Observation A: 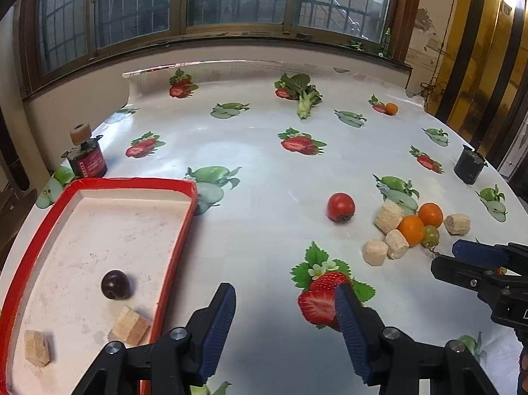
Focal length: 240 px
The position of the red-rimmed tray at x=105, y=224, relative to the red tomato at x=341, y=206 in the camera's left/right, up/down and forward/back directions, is 0.27 m to the left, 0.02 m down and 0.03 m back.
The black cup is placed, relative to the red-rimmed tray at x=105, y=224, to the right in this shot.
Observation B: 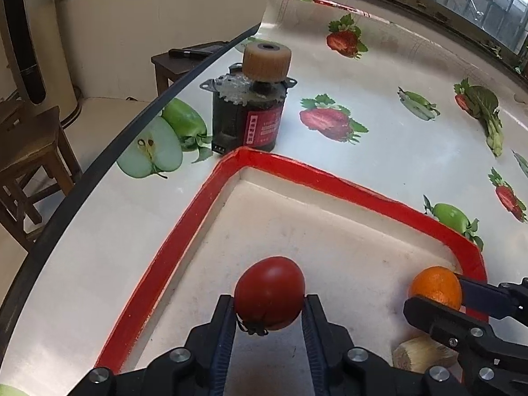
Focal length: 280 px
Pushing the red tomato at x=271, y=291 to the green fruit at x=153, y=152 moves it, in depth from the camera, farther
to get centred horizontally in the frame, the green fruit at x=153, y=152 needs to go right.
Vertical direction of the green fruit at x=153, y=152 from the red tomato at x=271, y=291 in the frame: up
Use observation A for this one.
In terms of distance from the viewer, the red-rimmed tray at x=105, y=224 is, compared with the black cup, closer.
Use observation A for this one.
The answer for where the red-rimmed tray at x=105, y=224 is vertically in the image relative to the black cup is down.
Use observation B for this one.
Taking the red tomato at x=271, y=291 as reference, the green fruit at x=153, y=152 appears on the left side in the photo.
